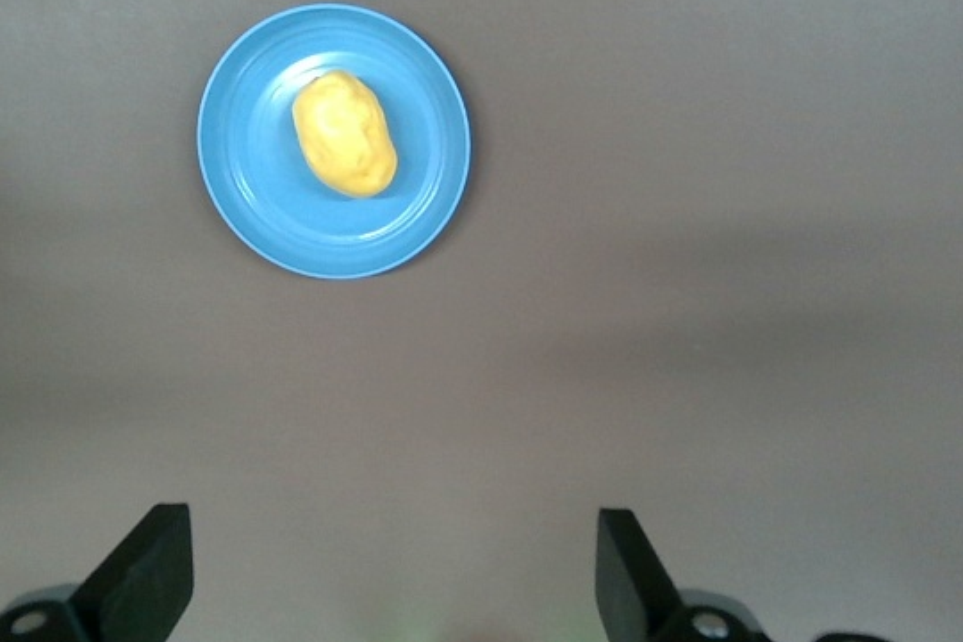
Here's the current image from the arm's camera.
**Question:** Grasp planning: width of the blue plate? No need to be exact.
**Answer:** 198 mm.

